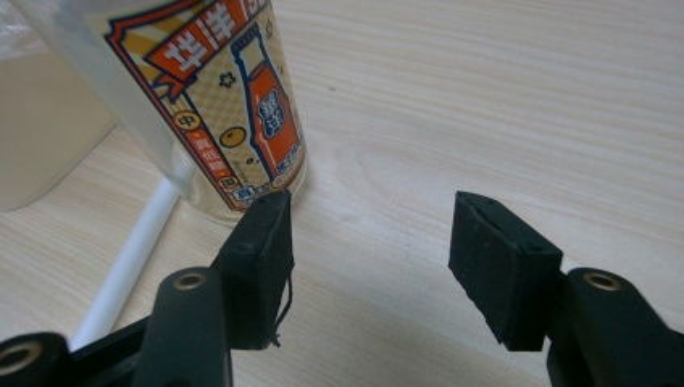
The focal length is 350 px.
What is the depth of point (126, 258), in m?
0.159
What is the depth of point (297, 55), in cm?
23.4
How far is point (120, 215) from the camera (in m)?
0.179
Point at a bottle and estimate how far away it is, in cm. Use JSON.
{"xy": [218, 97], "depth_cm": 10.7}
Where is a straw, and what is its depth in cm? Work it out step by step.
Pixel: (134, 249)
Endpoints: (115, 261), (138, 274)
Apparent span = sqrt((138 - 115)**2 + (274 - 261)**2) = 26 px
Actual span ~ 1.1 cm
Depth = focal length * actual span / apparent span = 350 * 1.1 / 26 = 14.8 cm
